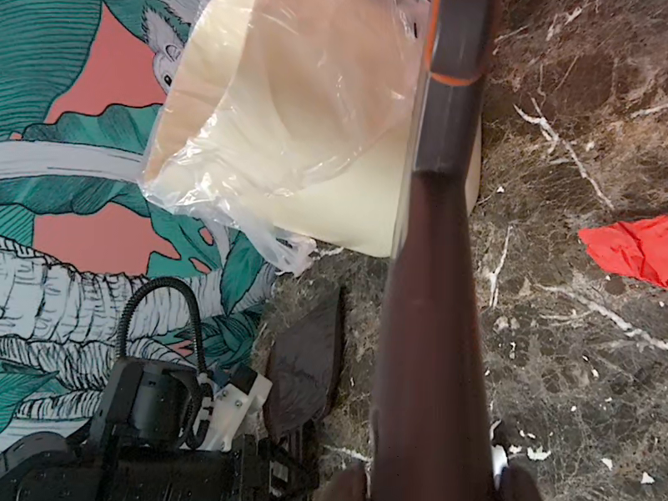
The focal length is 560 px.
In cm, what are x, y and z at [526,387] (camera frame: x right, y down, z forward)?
(15.4, 10.0, 43.8)

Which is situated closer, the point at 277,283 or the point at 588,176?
the point at 588,176

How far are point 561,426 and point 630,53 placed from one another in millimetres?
286

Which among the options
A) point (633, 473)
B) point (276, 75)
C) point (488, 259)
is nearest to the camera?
point (633, 473)

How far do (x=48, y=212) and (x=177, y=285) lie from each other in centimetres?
18.8

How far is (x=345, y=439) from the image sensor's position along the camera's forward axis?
0.631 m

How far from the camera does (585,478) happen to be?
37.8 cm

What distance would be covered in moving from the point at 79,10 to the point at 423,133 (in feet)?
2.764

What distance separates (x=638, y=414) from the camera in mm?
354

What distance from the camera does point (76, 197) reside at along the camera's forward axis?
84.0 centimetres

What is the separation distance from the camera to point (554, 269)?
0.441m

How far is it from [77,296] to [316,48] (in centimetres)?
56.3

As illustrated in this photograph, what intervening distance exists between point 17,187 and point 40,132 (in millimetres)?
73

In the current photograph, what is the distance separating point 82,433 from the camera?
0.584 meters

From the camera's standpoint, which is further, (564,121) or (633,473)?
(564,121)

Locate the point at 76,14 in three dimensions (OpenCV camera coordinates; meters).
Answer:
(-0.353, -0.315, 0.828)

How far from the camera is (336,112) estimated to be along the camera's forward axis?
448 millimetres

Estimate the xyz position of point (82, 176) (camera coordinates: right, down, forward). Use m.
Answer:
(-0.337, -0.103, 0.841)

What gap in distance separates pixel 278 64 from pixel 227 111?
0.050 metres

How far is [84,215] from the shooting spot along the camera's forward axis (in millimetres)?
845

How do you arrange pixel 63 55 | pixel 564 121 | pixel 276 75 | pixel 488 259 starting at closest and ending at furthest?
pixel 276 75, pixel 564 121, pixel 488 259, pixel 63 55

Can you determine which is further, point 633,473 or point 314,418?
point 314,418

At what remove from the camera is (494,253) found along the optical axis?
0.508 metres
